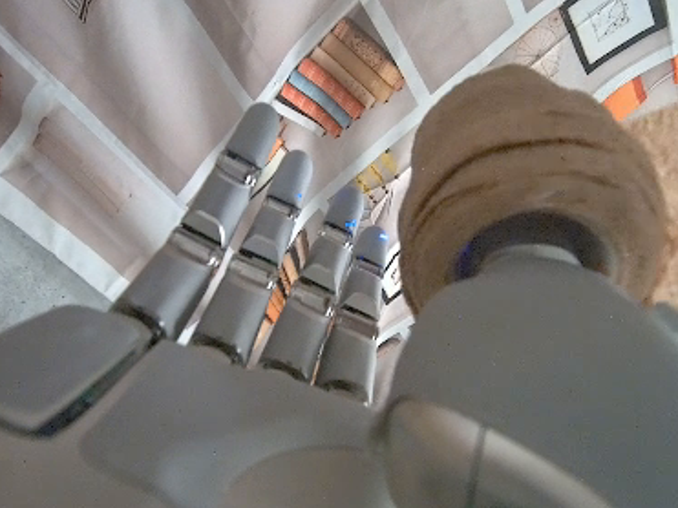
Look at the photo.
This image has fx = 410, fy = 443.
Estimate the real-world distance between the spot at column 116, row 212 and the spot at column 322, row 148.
31.2 centimeters

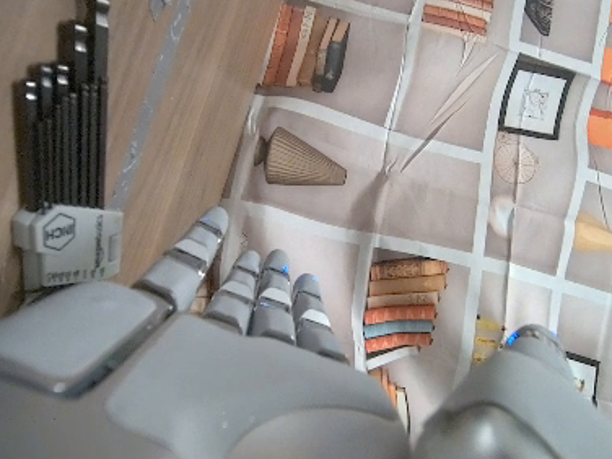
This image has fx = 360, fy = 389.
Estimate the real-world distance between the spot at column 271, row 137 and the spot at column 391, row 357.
33.6 centimeters

